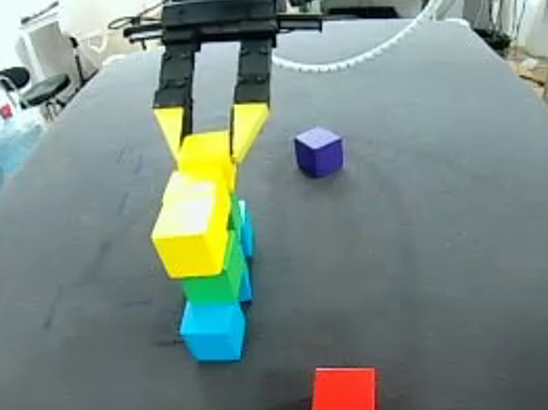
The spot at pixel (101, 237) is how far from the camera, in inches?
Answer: 14.9 in
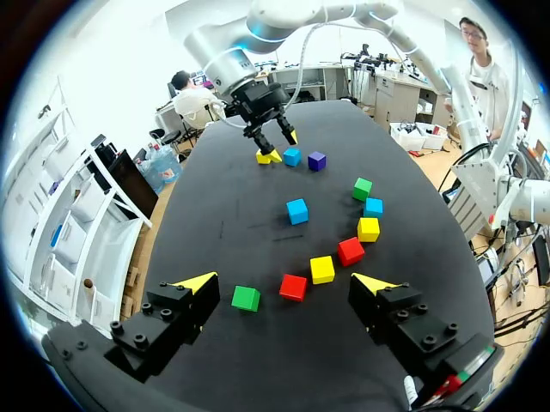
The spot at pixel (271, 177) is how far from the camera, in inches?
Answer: 16.4 in
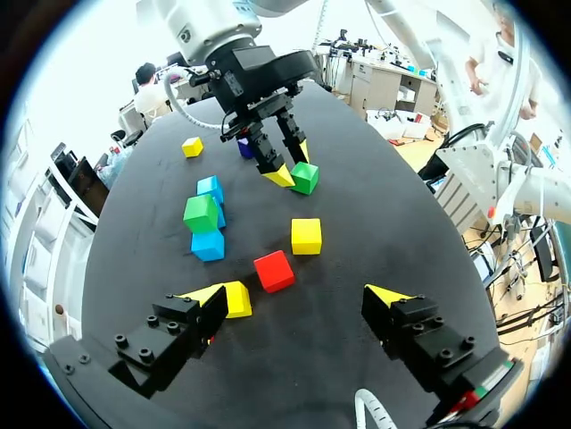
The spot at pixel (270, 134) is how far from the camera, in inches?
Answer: 14.3 in
